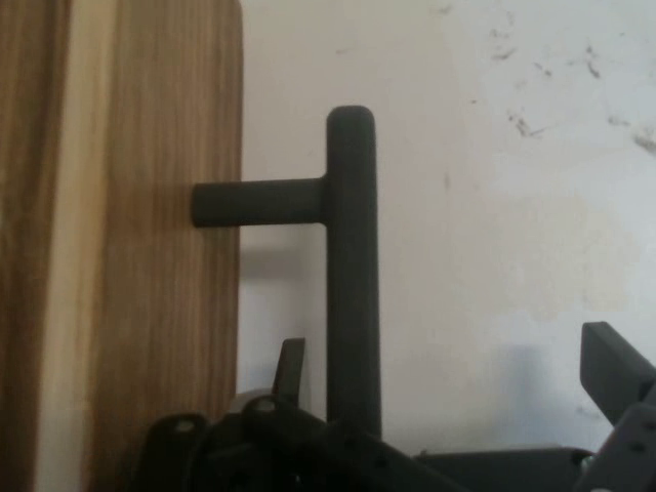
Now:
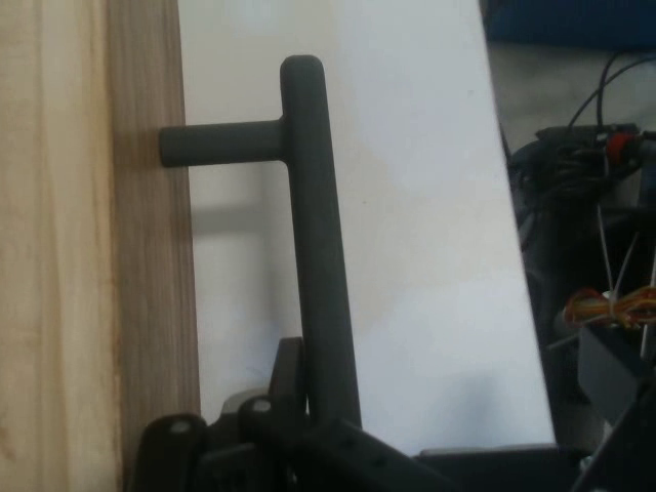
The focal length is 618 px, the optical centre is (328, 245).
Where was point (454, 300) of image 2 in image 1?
out of view
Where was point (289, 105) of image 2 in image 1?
moved
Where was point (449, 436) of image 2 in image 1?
out of view
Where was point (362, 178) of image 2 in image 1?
out of view
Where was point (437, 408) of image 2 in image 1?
out of view
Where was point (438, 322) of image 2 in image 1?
out of view
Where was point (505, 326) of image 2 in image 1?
out of view
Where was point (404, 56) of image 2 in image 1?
out of view
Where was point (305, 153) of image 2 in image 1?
moved
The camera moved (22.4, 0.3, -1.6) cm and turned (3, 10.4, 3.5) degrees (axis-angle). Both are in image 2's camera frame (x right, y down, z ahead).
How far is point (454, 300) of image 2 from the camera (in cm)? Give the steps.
Same point in image 1: out of view, so can't triangulate
Estimated depth ≈ 26.4 cm
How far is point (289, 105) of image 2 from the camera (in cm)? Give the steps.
Same point in image 1: it moved, so can't triangulate
Estimated depth ≈ 19.1 cm
